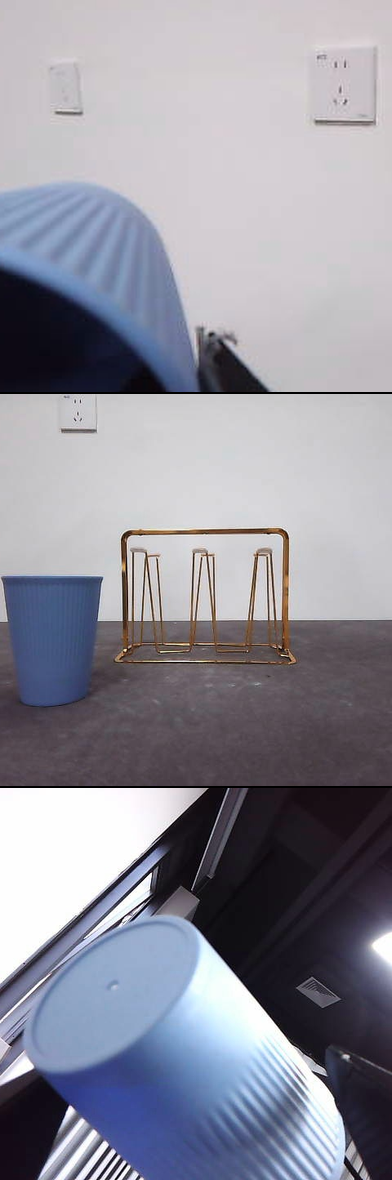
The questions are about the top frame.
(1) What's the camera depth reading for the socket seen at 345,82? Report lengths in cm. Answer in a sentence.
Solution: I'd say 74.6 centimeters.
(2) Before I pick it up, is the socket seen at 345,82 wider than 3 centimeters?
Solution: yep
